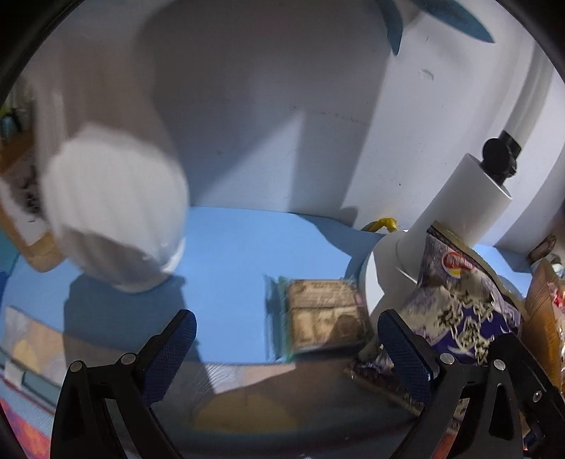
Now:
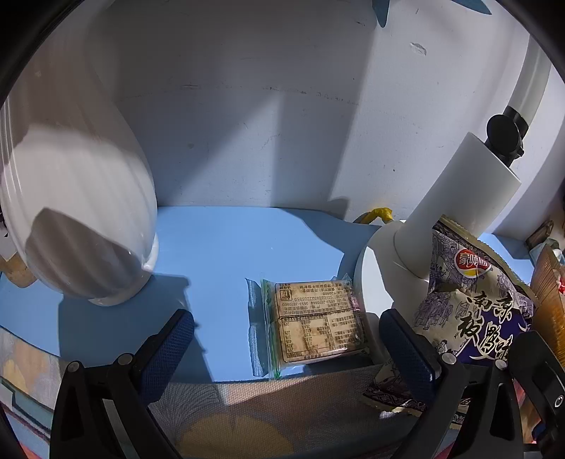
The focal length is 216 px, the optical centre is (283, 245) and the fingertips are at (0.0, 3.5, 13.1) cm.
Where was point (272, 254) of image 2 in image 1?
[287, 254]
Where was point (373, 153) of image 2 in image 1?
[382, 168]
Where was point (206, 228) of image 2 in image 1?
[229, 228]
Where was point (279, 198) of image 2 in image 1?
[295, 205]
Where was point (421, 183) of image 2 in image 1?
[425, 197]
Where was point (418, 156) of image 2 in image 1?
[422, 173]
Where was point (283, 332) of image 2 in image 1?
[296, 320]
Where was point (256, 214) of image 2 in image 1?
[273, 218]
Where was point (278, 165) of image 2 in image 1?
[297, 175]
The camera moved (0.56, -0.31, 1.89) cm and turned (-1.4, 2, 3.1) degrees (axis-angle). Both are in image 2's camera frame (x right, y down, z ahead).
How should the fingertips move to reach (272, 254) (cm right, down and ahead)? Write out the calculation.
In image 1: (287, 254)
Lens distortion: small
Corrected for the turn = (287, 254) rotated by (1.4, -2, -3.1) degrees = (280, 249)
Shift in x = 280 - 272 = 8 px, too small to triangulate
Depth by eye ~ 14.8 cm
Right of the camera = (x - centre x) * depth / focal length = (272 - 283) * 14.8 / 216 = -0.8 cm
Down from the camera = (y - centre y) * depth / focal length = (254 - 245) * 14.8 / 216 = 0.6 cm
Offset = (right, down, depth) - fingertips = (-0.8, 0.6, 14.8) - (0.0, 3.5, 13.1) = (-0.8, -2.9, 1.7) cm
If I closed now, would that point be between the fingertips? no
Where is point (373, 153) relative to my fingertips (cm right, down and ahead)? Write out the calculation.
In image 1: (382, 168)
Lens distortion: too large to triangulate
Depth by eye ~ 14.3 cm
Right of the camera ~ 6.9 cm
Down from the camera ~ -7.0 cm
Offset = (right, down, depth) - fingertips = (6.9, -7.0, 14.3) - (0.0, 3.5, 13.1) = (6.9, -10.5, 1.2) cm
If I closed now, would that point be between the fingertips? no
